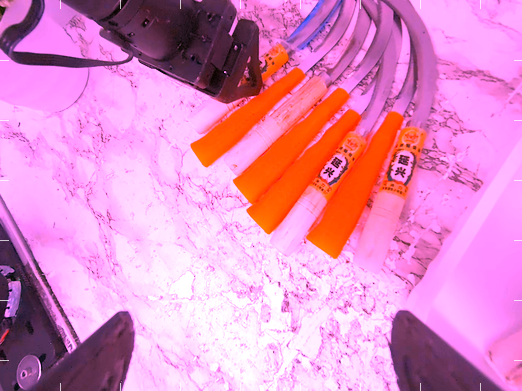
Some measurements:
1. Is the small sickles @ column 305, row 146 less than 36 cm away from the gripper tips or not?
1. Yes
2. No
1. Yes
